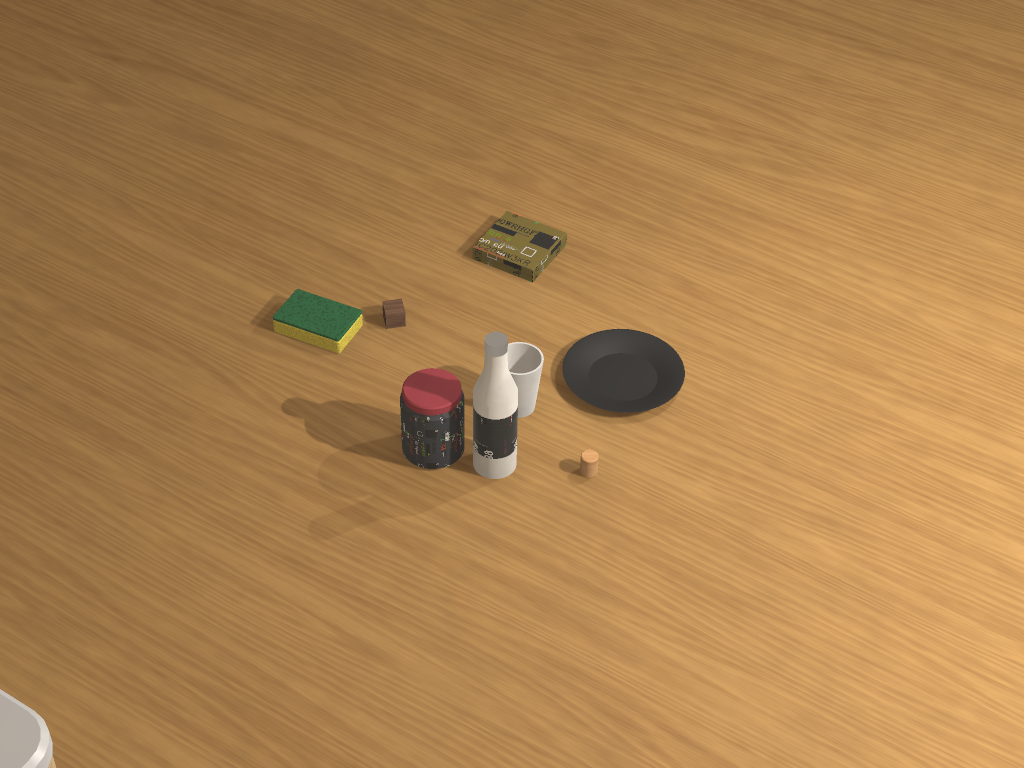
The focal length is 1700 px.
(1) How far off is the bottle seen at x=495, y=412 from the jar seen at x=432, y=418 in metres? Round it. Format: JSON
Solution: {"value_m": 0.1}
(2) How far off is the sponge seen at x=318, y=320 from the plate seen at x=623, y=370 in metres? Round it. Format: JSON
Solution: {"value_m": 0.5}
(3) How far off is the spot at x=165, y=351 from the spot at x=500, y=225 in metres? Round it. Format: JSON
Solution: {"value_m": 0.6}
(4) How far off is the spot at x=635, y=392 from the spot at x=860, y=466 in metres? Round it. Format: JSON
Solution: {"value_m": 0.3}
